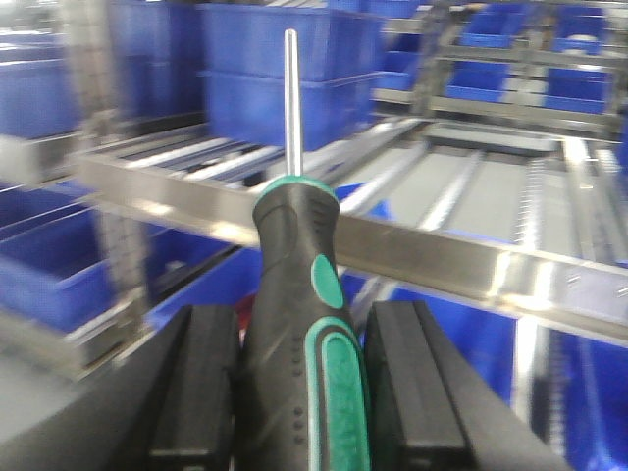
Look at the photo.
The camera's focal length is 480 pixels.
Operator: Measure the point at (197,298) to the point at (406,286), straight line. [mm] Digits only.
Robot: 722
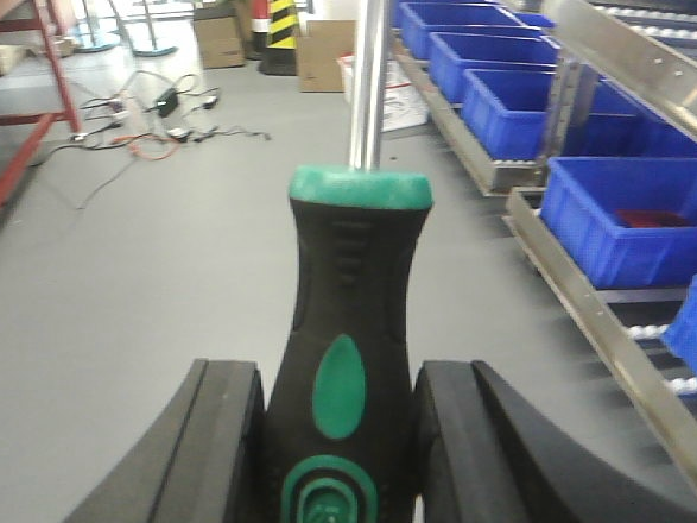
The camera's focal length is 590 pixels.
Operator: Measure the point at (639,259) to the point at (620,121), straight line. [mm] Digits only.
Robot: 696
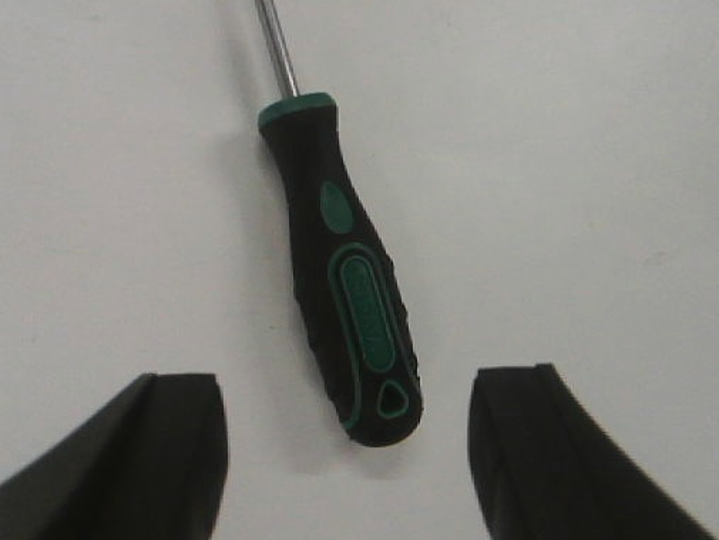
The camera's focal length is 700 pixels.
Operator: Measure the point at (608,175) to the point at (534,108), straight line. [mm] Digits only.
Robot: 41
